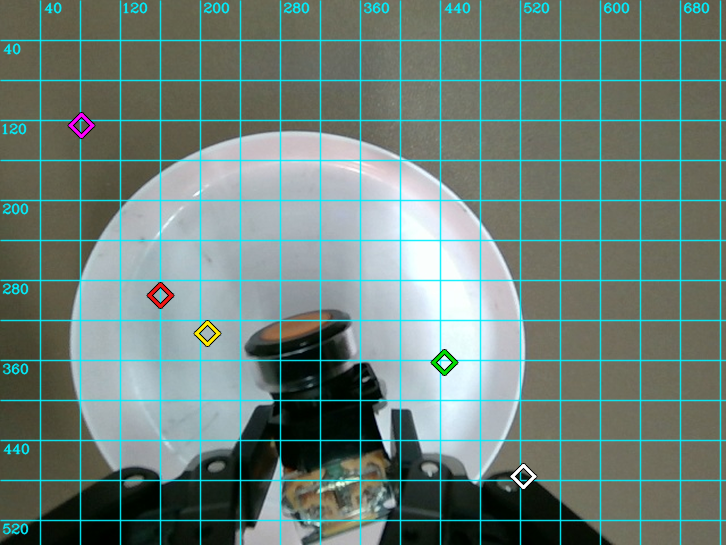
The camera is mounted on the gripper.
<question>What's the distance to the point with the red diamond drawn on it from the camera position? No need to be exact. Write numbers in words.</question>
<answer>Nineteen centimetres</answer>
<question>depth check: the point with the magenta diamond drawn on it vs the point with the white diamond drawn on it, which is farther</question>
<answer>The point with the magenta diamond drawn on it</answer>
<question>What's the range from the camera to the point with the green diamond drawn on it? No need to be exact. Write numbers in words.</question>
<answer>Nineteen centimetres</answer>
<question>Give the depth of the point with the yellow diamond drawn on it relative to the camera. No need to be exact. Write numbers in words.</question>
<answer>Nineteen centimetres</answer>
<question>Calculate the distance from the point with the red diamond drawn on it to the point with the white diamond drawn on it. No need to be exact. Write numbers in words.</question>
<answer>Fifteen centimetres</answer>
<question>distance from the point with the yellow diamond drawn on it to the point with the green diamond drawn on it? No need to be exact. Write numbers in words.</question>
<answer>Eleven centimetres</answer>
